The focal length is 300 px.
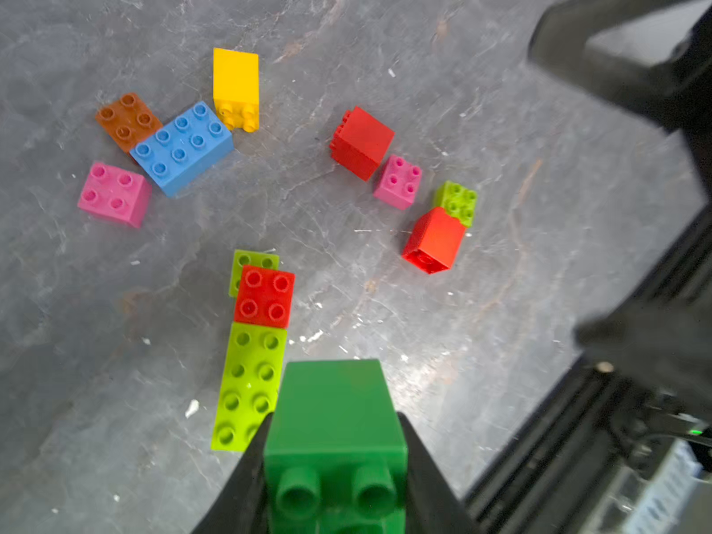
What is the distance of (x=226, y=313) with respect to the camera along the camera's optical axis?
218 millimetres

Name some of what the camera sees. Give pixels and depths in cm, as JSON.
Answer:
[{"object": "desk", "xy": [25, 323], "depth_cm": 17.9}, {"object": "red square brick", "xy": [264, 296], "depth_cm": 17.5}, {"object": "tipped red brick", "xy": [361, 140], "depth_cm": 24.0}, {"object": "lime square brick", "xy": [458, 201], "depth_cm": 27.4}, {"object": "long lime brick", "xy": [248, 388], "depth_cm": 16.3}, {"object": "dark green brick", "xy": [332, 397], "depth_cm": 8.4}]

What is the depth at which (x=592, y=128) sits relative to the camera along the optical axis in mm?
373

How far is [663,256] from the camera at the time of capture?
376 millimetres

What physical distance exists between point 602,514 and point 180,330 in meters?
0.399

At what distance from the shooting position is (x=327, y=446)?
6.7 cm

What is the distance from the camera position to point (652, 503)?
12.18 inches

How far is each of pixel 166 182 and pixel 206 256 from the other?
0.181 ft

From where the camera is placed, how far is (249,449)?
77 mm

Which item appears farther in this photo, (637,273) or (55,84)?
(637,273)

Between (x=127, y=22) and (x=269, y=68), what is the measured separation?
11.2 cm

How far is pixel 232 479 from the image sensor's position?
6.8 cm

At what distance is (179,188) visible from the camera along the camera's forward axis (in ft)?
0.713

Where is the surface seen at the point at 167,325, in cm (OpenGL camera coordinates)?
(-13.6, -3.9, -20.5)

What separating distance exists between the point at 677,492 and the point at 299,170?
46.9 centimetres

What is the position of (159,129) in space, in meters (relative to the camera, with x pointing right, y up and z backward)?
(-0.139, 0.090, -0.201)

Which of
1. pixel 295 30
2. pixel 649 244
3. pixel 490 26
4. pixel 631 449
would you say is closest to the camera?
pixel 295 30

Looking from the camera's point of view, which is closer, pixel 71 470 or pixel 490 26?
pixel 71 470
